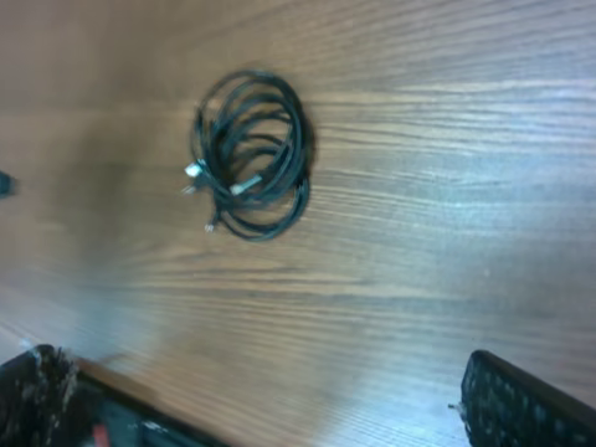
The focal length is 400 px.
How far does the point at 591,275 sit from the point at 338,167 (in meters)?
0.201

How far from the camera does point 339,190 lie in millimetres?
367

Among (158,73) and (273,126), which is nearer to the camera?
(273,126)

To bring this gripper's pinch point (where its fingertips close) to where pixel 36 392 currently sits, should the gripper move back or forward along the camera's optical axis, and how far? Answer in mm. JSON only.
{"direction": "back", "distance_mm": 18}

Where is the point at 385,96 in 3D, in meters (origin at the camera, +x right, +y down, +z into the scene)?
(0.073, -0.108, 0.345)

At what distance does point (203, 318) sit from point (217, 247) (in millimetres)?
85

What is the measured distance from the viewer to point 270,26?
39.7 centimetres

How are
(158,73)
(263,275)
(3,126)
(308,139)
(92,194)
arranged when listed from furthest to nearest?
(3,126) → (92,194) → (158,73) → (263,275) → (308,139)

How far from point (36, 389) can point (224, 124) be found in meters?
0.364

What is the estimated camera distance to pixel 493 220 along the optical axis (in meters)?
0.309

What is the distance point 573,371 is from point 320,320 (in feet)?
0.627

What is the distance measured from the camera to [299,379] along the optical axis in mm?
393

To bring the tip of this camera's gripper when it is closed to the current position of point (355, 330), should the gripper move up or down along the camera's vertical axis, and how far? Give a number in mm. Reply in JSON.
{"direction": "down", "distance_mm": 61}

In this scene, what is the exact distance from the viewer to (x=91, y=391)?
0.503 meters

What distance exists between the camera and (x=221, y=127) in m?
0.412

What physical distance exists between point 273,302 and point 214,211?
11.9 cm

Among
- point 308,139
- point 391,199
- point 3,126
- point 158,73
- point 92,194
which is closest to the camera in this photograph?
point 391,199

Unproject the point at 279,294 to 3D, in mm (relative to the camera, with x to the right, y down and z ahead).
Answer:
(-18, 71, 400)

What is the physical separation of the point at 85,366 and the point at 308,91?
495 mm

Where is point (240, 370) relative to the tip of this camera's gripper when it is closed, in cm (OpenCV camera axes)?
(-5.5, 12.3, 33.2)

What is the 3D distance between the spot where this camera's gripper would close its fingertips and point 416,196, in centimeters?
26.8

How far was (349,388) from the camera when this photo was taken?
368 millimetres

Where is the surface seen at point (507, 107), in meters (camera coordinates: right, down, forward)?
(0.152, -0.085, 0.303)

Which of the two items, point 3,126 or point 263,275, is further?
point 3,126

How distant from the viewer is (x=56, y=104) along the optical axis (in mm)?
579

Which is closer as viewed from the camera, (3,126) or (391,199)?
(391,199)

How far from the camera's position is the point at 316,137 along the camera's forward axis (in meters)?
0.376
